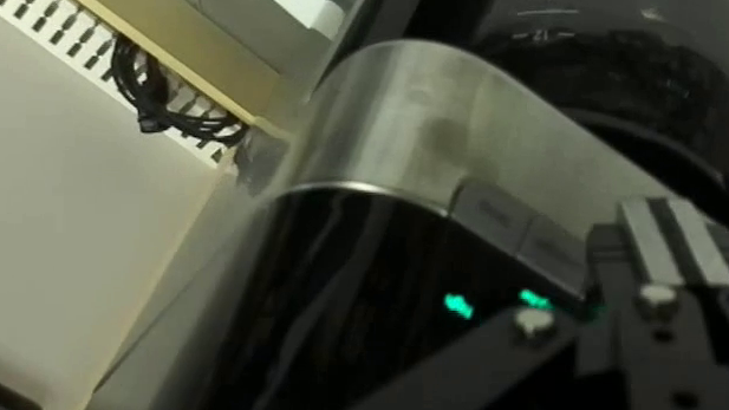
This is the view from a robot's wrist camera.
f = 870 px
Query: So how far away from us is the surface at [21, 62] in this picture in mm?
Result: 627 mm
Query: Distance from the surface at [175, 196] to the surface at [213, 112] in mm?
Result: 66 mm
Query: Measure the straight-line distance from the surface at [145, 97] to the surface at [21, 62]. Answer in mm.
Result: 81 mm
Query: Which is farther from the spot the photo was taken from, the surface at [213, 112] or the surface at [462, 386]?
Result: The surface at [213, 112]
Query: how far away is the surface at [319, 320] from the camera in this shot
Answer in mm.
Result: 165 mm
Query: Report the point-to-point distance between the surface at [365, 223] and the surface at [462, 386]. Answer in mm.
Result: 64 mm
